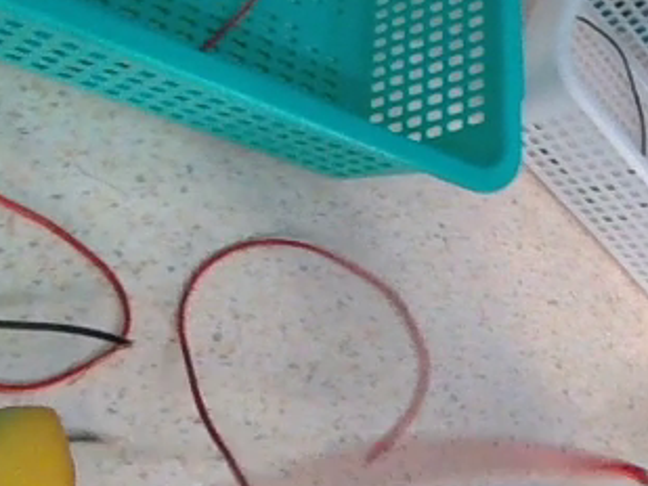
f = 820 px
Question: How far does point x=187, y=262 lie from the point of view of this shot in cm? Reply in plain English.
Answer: Point x=187, y=262 lies at roughly 40.7 centimeters from the camera.

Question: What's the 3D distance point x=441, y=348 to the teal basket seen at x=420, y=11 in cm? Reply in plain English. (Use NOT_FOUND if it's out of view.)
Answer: The direct distance between point x=441, y=348 and the teal basket seen at x=420, y=11 works out to 20.1 centimeters.

